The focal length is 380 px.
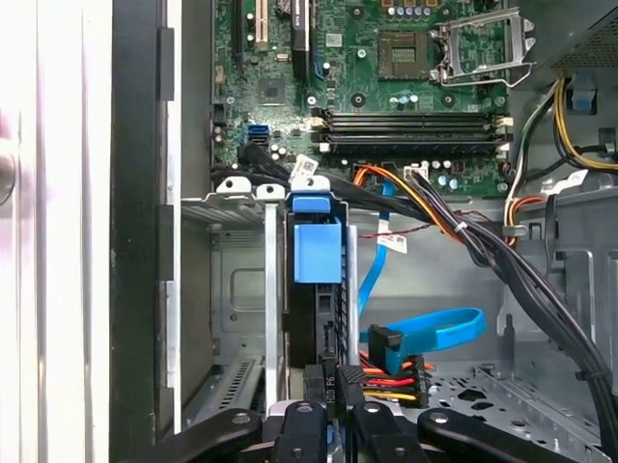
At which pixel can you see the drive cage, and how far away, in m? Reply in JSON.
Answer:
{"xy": [236, 288], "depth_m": 0.323}

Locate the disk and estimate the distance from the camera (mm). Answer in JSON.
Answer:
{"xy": [317, 288], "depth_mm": 174}

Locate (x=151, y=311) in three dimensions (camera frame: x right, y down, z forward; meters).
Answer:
(-0.062, 0.030, 0.153)

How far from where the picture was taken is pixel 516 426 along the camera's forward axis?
0.739 feet

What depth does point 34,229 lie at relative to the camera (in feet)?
1.079

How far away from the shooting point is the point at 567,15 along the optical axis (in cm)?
25.6

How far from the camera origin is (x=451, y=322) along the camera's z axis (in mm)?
192

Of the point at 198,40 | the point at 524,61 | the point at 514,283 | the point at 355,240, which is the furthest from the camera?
the point at 524,61

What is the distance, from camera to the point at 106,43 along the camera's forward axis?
0.336 meters

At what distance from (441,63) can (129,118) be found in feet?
0.851

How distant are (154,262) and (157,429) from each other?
0.068 meters

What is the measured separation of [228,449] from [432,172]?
0.268 meters

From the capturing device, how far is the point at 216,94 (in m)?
0.313

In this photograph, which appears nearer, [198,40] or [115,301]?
[115,301]

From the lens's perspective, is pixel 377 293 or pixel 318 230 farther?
pixel 377 293

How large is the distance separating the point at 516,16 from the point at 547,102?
71 mm

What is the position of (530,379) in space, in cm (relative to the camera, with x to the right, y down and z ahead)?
(17.3, 11.1, 29.3)

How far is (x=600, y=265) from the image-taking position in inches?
8.60

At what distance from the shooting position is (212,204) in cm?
19.0
